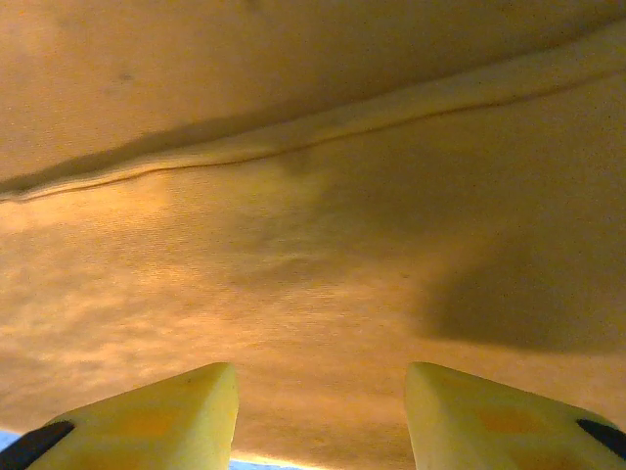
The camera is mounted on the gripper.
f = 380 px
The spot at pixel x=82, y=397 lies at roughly 168 mm from the camera.
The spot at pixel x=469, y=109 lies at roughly 78 mm from the camera.
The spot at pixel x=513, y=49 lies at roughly 72 mm from the camera.
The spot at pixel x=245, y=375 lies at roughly 134 mm from the camera.
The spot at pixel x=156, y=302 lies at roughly 131 mm from the camera.
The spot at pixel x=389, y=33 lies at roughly 76 mm from the camera.
